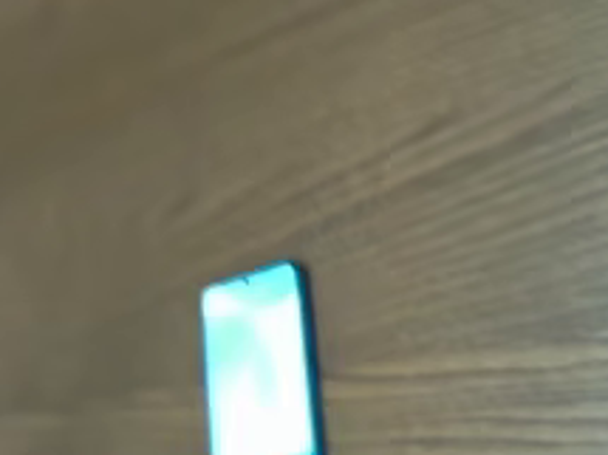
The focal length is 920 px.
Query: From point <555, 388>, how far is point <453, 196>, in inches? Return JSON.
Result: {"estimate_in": 4.3}
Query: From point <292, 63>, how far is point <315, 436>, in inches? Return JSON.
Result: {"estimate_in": 8.5}
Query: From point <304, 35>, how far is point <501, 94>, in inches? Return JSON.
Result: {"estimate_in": 5.7}
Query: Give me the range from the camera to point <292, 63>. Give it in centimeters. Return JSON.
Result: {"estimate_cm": 54.2}
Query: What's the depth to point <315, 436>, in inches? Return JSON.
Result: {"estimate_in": 18.5}
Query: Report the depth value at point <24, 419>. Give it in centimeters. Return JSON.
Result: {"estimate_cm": 64.4}
